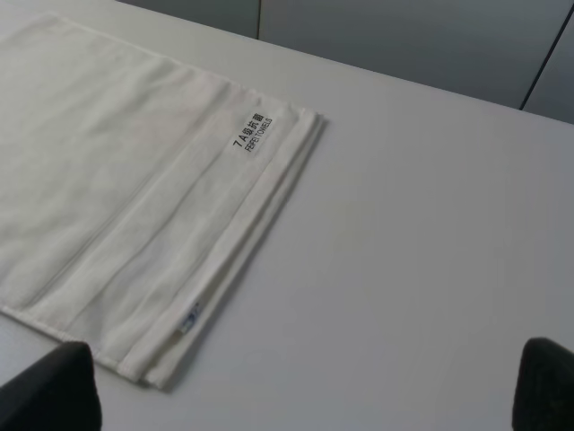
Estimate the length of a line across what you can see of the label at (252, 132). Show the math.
Physical size ≈ 2.5 cm
Edge pixels: (243, 126), (263, 140)
Size in the image = sqrt((263 - 243)^2 + (140 - 126)^2) = 24 px
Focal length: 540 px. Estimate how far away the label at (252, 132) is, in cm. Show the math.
Distance = focal length * physical size / size in the image = 540 * 2.5 / 24 = 56.2 cm
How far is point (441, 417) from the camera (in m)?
0.38
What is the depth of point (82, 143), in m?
0.48
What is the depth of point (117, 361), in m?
0.37
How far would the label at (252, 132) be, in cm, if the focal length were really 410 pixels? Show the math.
Distance = focal length * physical size / size in the image = 410 * 2.5 / 24 = 42.7 cm
